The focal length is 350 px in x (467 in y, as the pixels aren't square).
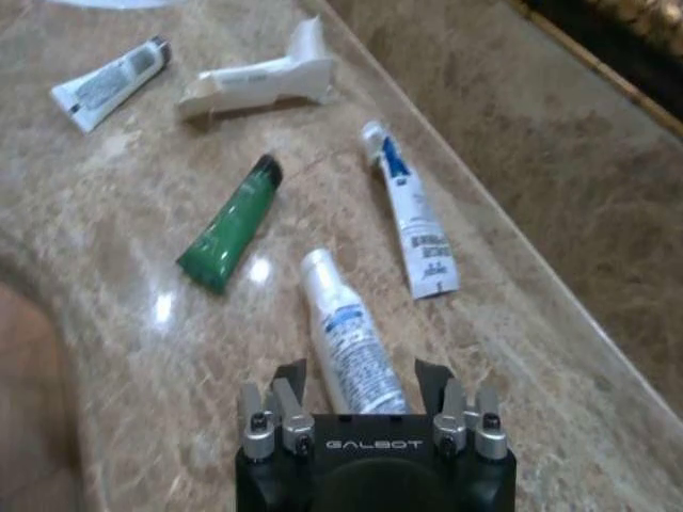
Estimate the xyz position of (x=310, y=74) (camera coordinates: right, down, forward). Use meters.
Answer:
(-0.036, -0.151, 0.369)

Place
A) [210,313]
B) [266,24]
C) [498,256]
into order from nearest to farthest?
[210,313] < [498,256] < [266,24]

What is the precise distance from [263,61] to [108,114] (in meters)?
0.179

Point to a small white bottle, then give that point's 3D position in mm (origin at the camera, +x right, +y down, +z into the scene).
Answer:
(347,346), at (2, 37, 209)

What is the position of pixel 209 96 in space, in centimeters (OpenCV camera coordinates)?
(-11.9, -11.1, 30.7)

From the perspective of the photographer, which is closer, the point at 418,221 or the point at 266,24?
the point at 418,221

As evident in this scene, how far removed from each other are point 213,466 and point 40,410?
3.427ft

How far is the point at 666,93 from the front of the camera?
9.61 inches

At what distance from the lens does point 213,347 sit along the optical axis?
226 millimetres

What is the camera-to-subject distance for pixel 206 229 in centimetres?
25.5

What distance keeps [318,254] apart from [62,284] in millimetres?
167

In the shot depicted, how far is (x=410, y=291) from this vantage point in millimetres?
289

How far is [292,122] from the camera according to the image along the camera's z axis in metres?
0.369

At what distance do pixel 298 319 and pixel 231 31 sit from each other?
0.335 m

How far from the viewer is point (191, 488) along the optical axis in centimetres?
18.4

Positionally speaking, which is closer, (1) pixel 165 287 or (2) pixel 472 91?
(1) pixel 165 287

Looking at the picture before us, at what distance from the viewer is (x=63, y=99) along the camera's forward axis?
0.289 m

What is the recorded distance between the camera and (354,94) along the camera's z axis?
426 millimetres
